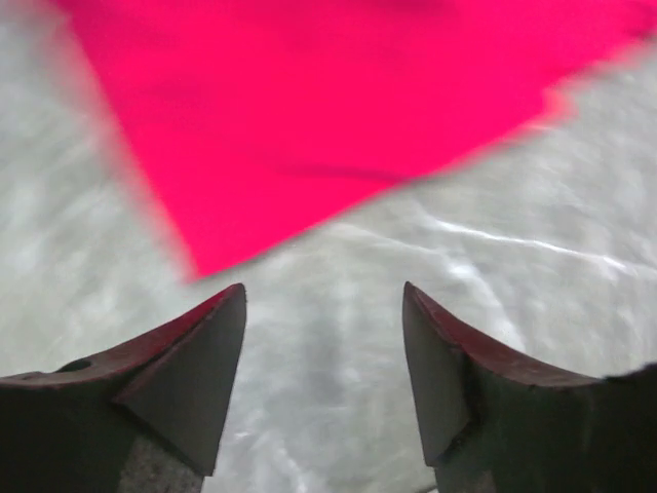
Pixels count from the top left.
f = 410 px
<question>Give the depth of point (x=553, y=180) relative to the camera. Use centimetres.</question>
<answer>26.9</answer>
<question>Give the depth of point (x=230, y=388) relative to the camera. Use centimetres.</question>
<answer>13.0</answer>
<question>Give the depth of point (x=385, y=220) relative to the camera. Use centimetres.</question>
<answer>25.3</answer>
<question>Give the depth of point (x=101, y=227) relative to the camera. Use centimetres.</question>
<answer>22.4</answer>
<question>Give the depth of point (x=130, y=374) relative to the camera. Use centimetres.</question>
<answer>7.1</answer>
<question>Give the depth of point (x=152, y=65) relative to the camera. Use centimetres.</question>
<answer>20.9</answer>
